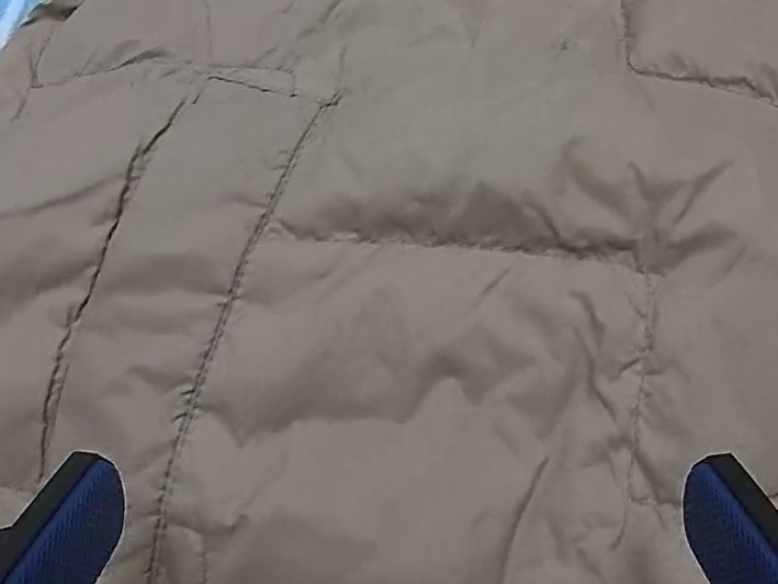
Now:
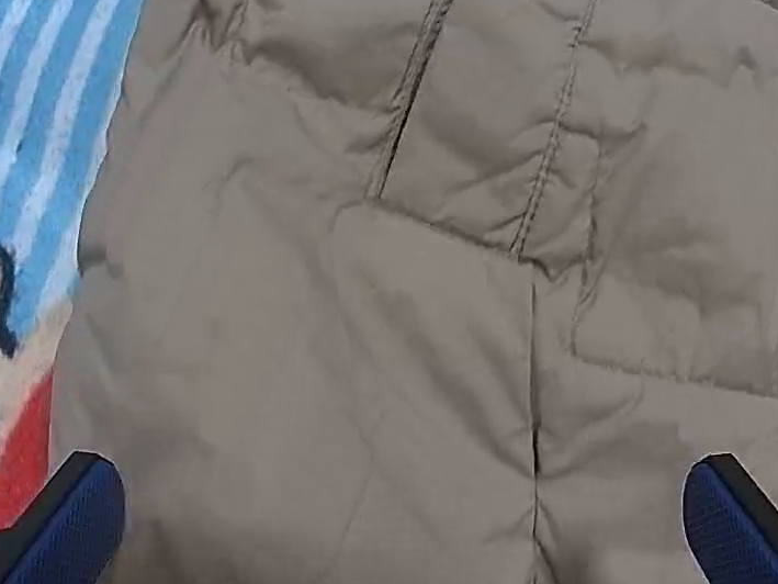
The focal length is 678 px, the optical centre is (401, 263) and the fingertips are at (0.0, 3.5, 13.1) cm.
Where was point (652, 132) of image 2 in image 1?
[256, 524]
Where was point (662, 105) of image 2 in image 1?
[288, 479]
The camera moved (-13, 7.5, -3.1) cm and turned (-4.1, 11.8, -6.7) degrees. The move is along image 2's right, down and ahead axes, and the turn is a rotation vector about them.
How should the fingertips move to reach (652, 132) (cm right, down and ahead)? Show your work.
In image 1: (256, 524)
Lens distortion: large, but it has little effect on this depth
With the camera's turn undone = (256, 524) rotated by (4.1, -11.8, 6.7) degrees = (78, 459)
Parallax in x = 78 - 652 = -574 px
Pixels from centre = 78 - 401 = -323 px
Depth = (focal length * move right - pixels from centre * move ahead) / parallax = (678 * (-13) - (-323) * (-3.1)) / (-574) = (-8814 - 1001.3) / (-574) = -9815.3 / (-574) = 17.1 cm
Right of the camera ~ 6.8 cm
Down from the camera ~ -3.5 cm
Offset = (right, down, depth) - fingertips = (6.8, -3.5, 17.1) - (0.0, 3.5, 13.1) = (6.8, -7.0, 4.0) cm
Between the fingers? no
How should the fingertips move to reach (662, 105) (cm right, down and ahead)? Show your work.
In image 1: (288, 479)
Lens distortion: large, but it has little effect on this depth
With the camera's turn undone = (288, 479) rotated by (4.1, -11.8, 6.7) degrees = (118, 415)
Parallax in x = 118 - 662 = -544 px
Pixels from centre = 118 - 401 = -283 px
Depth = (focal length * move right - pixels from centre * move ahead) / parallax = (678 * (-13) - (-283) * (-3.1)) / (-544) = (-8814 - 877.3) / (-544) = -9691.3 / (-544) = 17.8 cm
Right of the camera ~ 7.4 cm
Down from the camera ~ -4.5 cm
Offset = (right, down, depth) - fingertips = (7.4, -4.5, 17.8) - (0.0, 3.5, 13.1) = (7.4, -8.0, 4.7) cm
Between the fingers? no
